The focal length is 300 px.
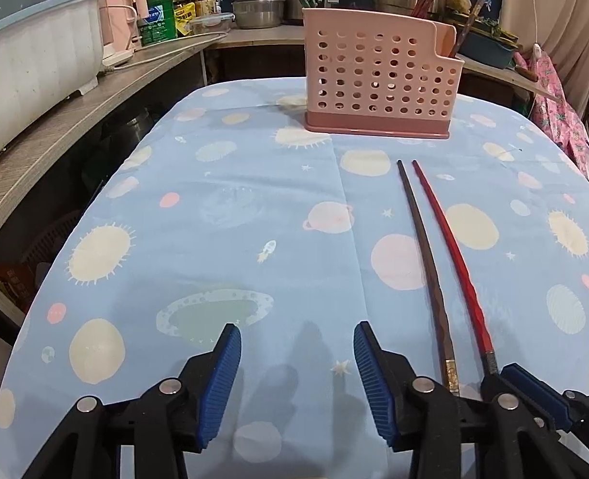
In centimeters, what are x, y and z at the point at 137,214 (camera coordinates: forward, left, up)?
(23.9, 14.0, 2.3)

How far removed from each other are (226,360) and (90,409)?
5.2cm

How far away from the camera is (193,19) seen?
0.773 metres

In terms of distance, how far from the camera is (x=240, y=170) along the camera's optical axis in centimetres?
27.5

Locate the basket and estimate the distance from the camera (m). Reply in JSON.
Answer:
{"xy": [380, 57], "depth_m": 0.258}

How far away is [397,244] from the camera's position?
8.16 inches

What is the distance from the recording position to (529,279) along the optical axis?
0.180 metres

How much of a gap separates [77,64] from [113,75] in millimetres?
134

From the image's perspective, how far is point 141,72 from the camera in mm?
393

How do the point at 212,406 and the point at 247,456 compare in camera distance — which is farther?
the point at 247,456

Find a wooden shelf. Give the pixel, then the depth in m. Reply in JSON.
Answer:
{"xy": [54, 146], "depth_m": 0.229}

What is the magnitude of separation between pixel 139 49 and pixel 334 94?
663mm

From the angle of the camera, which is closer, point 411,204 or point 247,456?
point 247,456

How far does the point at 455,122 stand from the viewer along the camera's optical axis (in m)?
0.364

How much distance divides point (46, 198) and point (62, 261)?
494mm

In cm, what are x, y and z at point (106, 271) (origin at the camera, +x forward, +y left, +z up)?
(19.6, 14.6, -2.4)

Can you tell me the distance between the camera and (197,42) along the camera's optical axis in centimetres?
55.9

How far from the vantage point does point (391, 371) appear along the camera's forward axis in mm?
83
